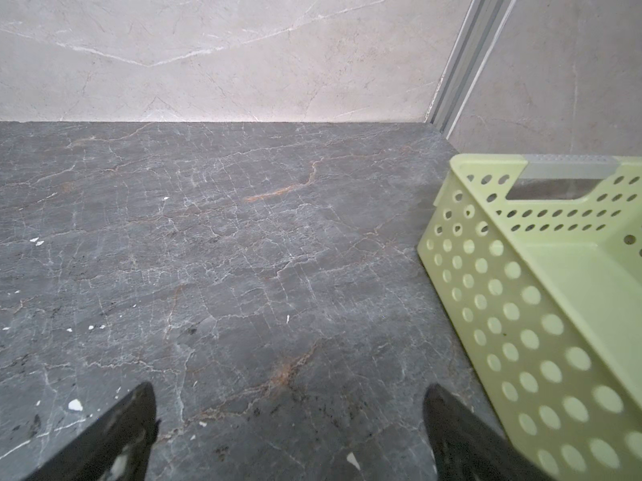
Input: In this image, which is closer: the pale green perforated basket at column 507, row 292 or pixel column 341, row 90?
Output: pale green perforated basket at column 507, row 292
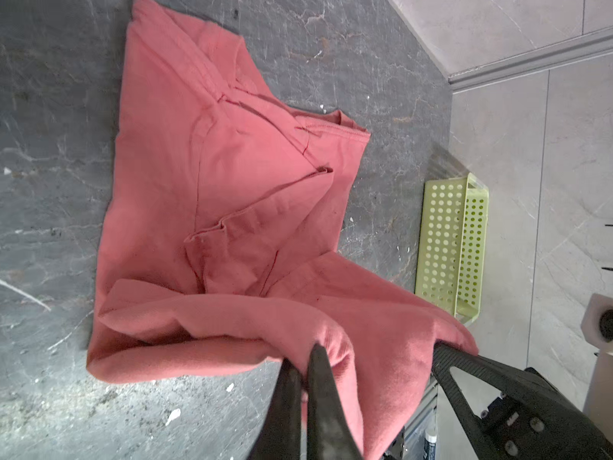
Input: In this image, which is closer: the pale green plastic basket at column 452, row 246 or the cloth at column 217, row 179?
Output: cloth
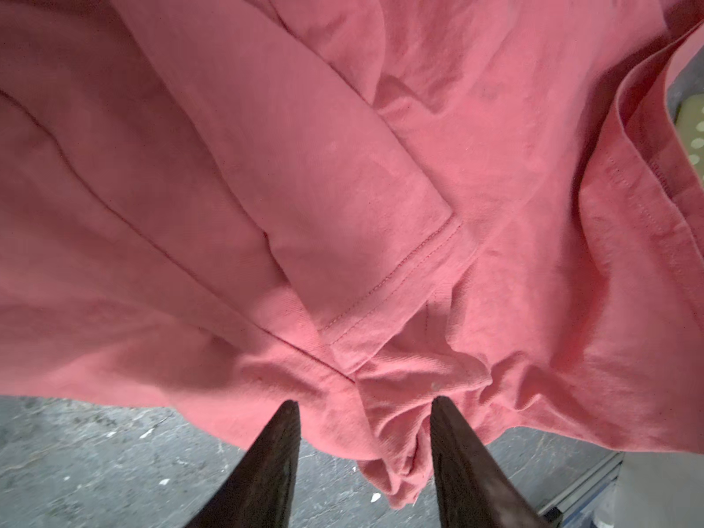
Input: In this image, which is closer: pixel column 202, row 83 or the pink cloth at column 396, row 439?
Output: pixel column 202, row 83
